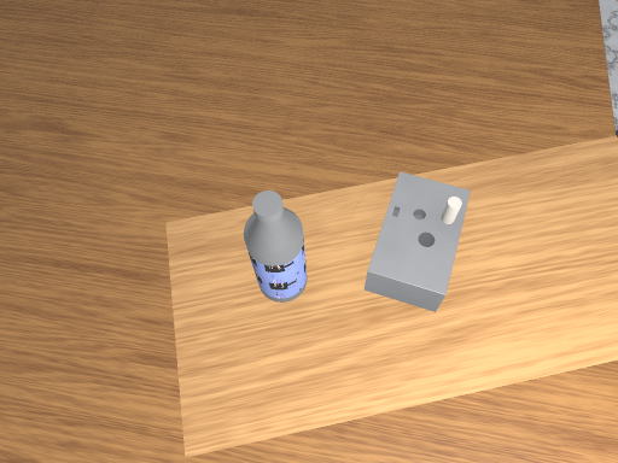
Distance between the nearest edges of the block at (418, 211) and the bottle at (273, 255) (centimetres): 8 cm
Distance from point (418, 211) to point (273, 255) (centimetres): 22 cm
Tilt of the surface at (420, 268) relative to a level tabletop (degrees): 0 deg
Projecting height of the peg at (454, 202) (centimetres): 4 cm
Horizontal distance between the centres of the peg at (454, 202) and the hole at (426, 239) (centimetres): 4 cm
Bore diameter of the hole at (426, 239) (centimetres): 2 cm
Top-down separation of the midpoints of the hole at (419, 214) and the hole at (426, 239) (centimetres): 4 cm
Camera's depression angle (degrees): 62 deg
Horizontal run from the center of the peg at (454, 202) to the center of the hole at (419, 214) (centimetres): 4 cm
